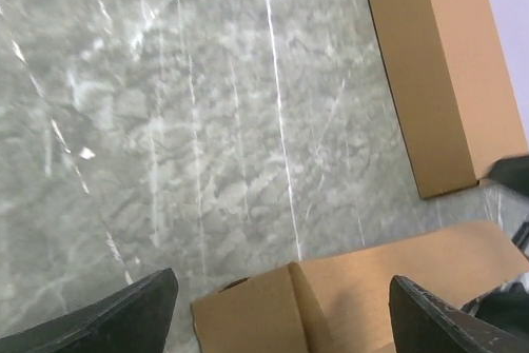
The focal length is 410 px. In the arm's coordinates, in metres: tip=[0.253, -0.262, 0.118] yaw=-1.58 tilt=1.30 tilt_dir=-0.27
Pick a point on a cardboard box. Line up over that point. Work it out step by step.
Cardboard box: at (301, 326)
Where the gripper would land: (156, 309)
Offset right in the image ≈ 0.021 m
Offset up in the image ≈ -0.014 m
Image right, in the arm's axes = (cos(yaw), sin(yaw)) = (cos(-1.58), sin(-1.58)) = (-0.009, -1.000)
Image up, in the arm's axes = (-sin(yaw), cos(yaw)) = (1.000, -0.009)
Move = offset right × image right + offset up × image up = 0.021 × (-0.009, -1.000) + (-0.014) × (1.000, -0.009) = (-0.014, -0.021) m
Goal = tip + move = (0.253, -0.262) + (-0.014, -0.021) = (0.239, -0.283) m
Distance to move = √((-0.014)² + (-0.021)²) = 0.025 m
Lined up already (within 0.02 m)? 0.025 ≥ 0.02, so no
